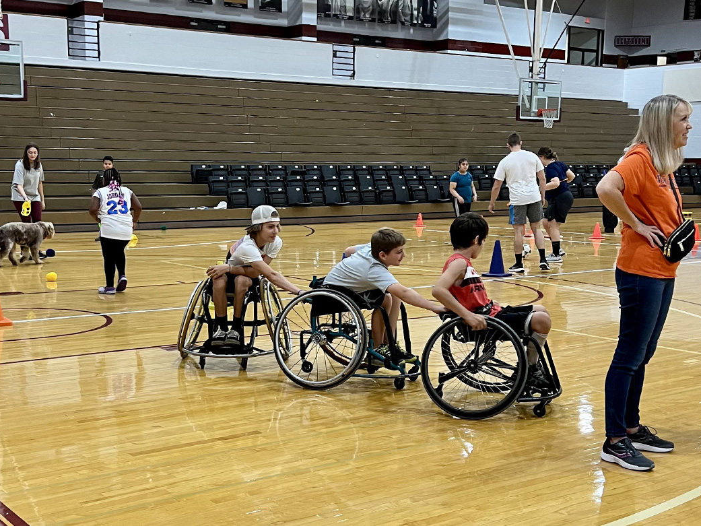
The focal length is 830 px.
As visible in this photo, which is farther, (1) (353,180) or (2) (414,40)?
(2) (414,40)

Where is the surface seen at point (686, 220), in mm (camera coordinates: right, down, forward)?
(1477, -186, 3634)

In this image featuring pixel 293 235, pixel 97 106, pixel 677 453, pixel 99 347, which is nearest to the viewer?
pixel 677 453

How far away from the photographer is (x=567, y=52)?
1142 inches

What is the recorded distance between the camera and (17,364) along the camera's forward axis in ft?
18.1

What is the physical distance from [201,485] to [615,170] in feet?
7.27

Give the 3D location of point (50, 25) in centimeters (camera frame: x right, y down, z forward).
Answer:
(-660, -522, 1842)

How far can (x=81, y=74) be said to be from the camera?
59.7ft

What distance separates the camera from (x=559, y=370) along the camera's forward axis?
17.9ft

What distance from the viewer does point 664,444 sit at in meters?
3.86

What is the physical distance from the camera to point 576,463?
3.72m

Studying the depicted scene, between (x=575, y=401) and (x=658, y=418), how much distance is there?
18.9 inches

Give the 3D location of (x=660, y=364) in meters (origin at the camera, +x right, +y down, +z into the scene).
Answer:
(2.09, 0.69, 5.59)

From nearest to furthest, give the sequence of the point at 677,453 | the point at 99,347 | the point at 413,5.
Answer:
the point at 677,453 < the point at 99,347 < the point at 413,5

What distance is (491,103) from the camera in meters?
23.9

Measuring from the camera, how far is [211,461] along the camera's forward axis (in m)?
3.75

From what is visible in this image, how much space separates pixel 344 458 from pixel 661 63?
2633 centimetres

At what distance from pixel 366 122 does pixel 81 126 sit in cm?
725

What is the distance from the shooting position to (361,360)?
479 centimetres

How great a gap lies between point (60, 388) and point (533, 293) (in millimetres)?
5230

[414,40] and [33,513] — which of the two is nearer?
[33,513]

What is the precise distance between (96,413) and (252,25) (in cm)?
2133

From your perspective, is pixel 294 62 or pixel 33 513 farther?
pixel 294 62
